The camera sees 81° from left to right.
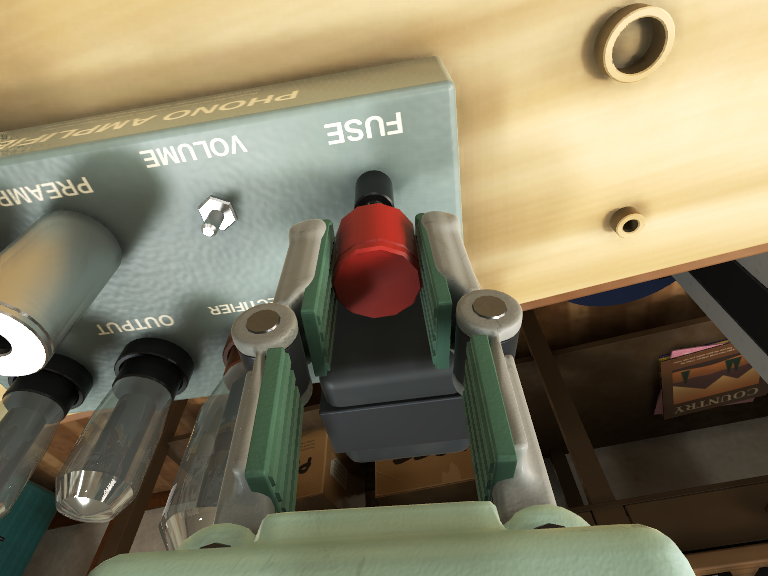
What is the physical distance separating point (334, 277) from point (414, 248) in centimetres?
2.6

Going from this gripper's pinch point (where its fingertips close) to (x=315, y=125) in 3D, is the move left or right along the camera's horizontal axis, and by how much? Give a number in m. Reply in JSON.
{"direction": "left", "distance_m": 0.023}

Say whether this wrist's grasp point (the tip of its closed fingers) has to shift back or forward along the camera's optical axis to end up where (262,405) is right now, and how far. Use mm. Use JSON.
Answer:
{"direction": "back", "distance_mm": 51}

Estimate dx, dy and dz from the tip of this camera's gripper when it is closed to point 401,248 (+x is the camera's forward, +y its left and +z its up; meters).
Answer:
(-0.010, -0.007, 0.007)

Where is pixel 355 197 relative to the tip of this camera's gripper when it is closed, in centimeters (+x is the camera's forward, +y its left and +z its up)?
(3.2, 0.9, 3.0)

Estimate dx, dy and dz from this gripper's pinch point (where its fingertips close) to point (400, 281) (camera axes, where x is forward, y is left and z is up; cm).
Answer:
(-0.6, -0.7, -0.2)

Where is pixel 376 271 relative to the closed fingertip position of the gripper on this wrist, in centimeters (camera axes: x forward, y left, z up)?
(-0.8, 0.0, 0.1)

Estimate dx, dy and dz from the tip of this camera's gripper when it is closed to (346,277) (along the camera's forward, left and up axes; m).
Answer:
(-0.007, 0.009, -0.001)

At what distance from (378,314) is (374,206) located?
0.112 feet

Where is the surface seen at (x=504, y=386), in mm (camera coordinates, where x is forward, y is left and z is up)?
(86, -23, -19)

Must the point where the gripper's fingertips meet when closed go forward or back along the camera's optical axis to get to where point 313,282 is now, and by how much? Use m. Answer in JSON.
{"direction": "back", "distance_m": 0.021}

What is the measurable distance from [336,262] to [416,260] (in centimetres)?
2.3

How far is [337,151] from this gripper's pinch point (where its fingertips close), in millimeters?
61

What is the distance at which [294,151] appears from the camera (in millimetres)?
171

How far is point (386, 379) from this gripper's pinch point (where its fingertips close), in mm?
49

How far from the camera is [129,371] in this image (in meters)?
0.22

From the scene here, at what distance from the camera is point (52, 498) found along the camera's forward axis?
200.1 centimetres

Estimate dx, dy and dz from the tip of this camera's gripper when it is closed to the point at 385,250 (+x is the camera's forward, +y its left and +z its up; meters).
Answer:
(-0.013, -0.003, 0.006)

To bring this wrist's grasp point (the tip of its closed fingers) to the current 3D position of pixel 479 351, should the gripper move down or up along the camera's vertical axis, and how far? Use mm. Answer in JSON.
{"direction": "down", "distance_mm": 17}

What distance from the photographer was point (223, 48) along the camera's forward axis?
0.19 metres
